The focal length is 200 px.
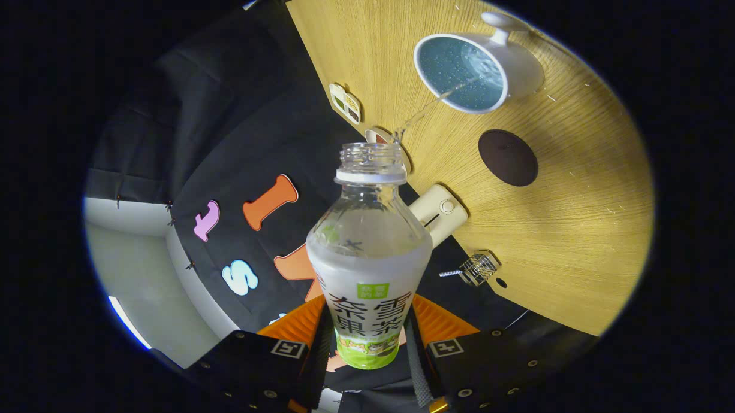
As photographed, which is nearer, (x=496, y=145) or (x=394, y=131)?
(x=496, y=145)

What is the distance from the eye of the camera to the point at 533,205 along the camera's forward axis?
0.22 metres

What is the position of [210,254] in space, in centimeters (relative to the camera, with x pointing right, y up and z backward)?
(-85.9, -28.7, -79.0)

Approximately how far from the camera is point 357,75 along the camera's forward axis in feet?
1.09

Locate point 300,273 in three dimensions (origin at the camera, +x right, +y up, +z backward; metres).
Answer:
(-0.275, -0.311, -0.729)

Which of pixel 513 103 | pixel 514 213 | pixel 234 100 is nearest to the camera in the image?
pixel 513 103

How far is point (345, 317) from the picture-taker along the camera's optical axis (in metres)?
0.09

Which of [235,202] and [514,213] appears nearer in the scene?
[514,213]

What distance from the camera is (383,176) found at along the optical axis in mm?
80

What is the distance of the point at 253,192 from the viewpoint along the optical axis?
79.7 centimetres

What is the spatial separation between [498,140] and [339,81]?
43.7 centimetres

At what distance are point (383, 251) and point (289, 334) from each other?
0.08 meters

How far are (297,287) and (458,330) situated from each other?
31.36 inches

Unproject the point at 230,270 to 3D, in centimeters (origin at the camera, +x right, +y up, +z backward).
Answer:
(-69.3, -36.3, -76.4)

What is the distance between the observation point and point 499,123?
0.18 metres

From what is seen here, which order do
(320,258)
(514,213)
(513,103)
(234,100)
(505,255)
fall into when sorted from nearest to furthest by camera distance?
(320,258) → (513,103) → (514,213) → (505,255) → (234,100)

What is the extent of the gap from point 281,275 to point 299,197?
1.272ft

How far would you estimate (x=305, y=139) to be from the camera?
0.80 meters

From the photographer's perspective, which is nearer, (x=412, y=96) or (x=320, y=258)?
(x=320, y=258)

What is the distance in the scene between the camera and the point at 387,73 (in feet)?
0.87

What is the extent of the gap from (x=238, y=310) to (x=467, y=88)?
126.0 cm

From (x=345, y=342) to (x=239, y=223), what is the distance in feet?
2.95

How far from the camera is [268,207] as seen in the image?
2.561 ft
